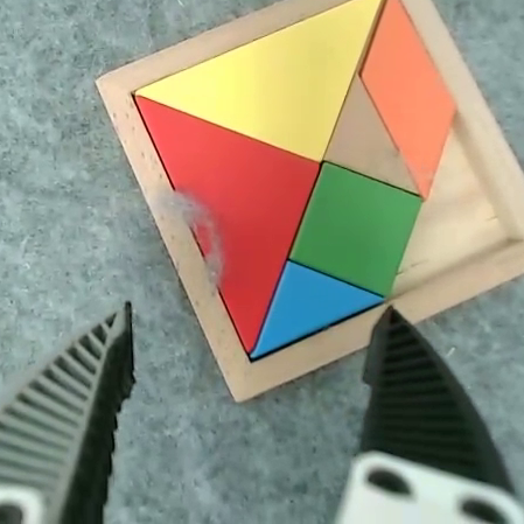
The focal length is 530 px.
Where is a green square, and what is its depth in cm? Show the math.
Pixel: (356, 226)
Opposite edges: (337, 278), (374, 180)
Size in pixels = √((374 − 337)² + (278 − 180)²) = 105 px
True size ≈ 3.6 cm
Depth = focal length × true size / size in pixels = 530 × 3.6 / 105 = 18.2 cm
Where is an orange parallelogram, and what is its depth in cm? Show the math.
Pixel: (407, 86)
Opposite edges: (377, 111), (441, 78)
Size in pixels = √((441 − 377)² + (111 − 78)²) = 72 px
True size ≈ 2.6 cm
Depth = focal length × true size / size in pixels = 530 × 2.6 / 72 = 19.1 cm
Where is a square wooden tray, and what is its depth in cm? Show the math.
Pixel: (172, 215)
Opposite edges: (164, 242), (485, 100)
Size in pixels = √((485 − 164)² + (242 − 100)²) = 351 px
True size ≈ 12.1 cm
Depth = focal length × true size / size in pixels = 530 × 12.1 / 351 = 18.3 cm
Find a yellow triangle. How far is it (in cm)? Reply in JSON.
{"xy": [273, 79], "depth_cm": 18.4}
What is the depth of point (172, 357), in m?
0.181
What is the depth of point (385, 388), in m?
0.098
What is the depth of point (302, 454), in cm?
17.7
